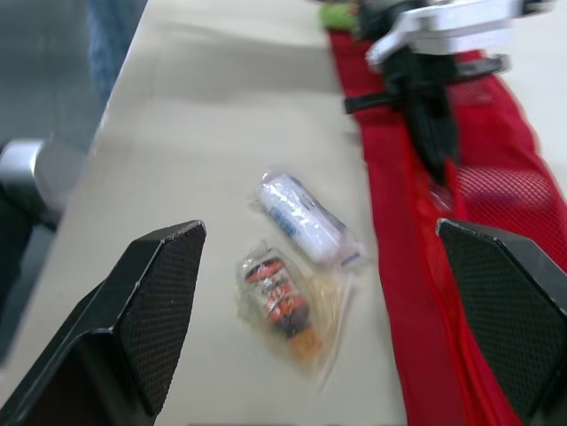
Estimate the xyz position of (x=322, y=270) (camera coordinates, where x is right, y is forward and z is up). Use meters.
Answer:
(0.026, 0.236, -0.039)

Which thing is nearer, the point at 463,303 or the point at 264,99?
the point at 463,303

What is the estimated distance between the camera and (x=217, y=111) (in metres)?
0.293

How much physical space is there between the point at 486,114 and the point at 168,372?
0.344m

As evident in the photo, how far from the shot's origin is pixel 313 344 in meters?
0.206

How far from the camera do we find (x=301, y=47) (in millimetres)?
351

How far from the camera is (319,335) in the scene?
0.207 metres

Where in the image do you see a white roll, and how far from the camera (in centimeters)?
(305,222), 23.6 centimeters

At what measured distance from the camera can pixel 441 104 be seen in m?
0.258

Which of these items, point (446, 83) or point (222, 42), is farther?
point (222, 42)

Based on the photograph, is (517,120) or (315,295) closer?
(315,295)

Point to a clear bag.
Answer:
[283,297]

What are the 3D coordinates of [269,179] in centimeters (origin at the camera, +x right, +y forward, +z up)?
(-1.2, 26.6, 2.6)

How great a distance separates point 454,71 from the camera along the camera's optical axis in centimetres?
24.5

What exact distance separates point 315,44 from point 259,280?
0.266m

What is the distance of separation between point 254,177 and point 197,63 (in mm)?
139

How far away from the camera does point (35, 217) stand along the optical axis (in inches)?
13.92

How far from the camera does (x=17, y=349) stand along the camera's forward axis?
19.1cm

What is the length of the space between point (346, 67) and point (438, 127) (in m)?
0.126
